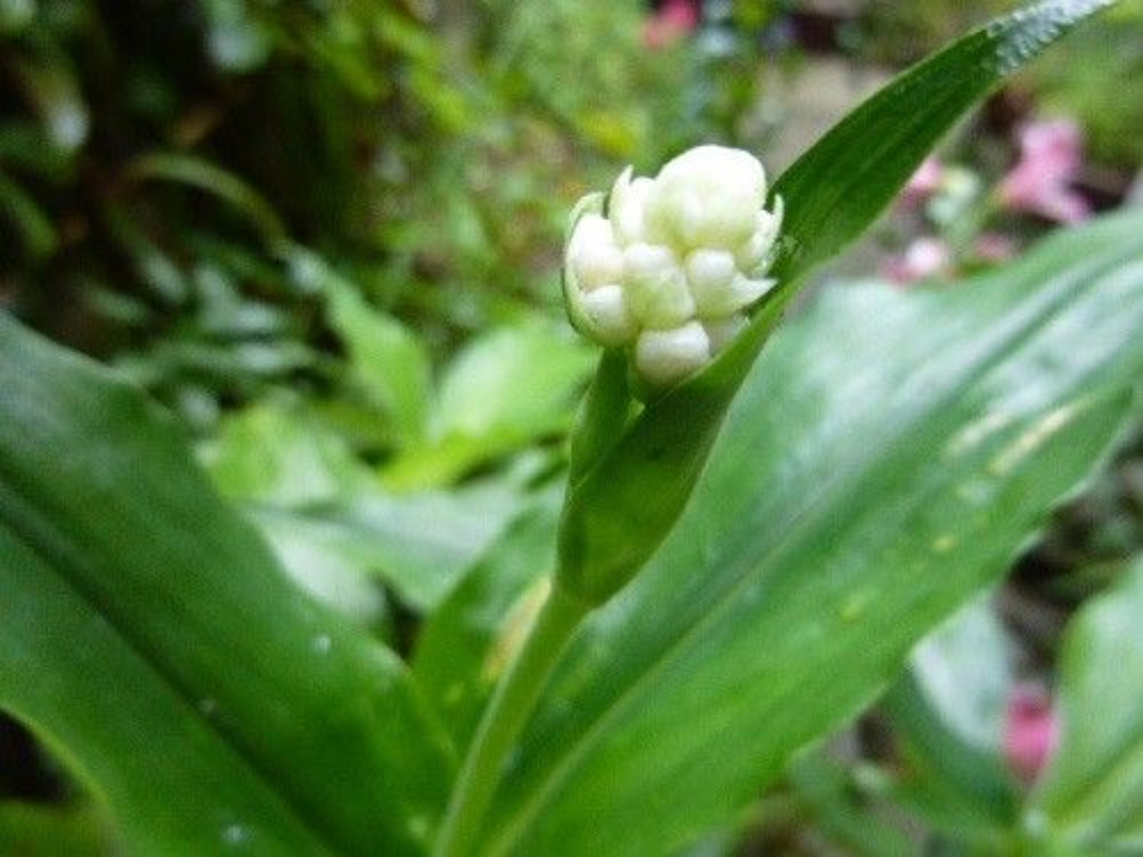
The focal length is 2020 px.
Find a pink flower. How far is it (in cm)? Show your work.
Pixel: (1048, 172)
Edges: (1043, 215), (1050, 122)
Apparent span = sqrt((1050 - 1043)^2 + (215 - 122)^2) = 93 px
True span: about 4.0 cm
Depth = focal length * true span / apparent span = 2020 * 4.0 / 93 = 86.9 cm
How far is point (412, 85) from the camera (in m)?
0.975
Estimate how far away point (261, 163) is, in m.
0.937
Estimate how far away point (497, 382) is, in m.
0.845
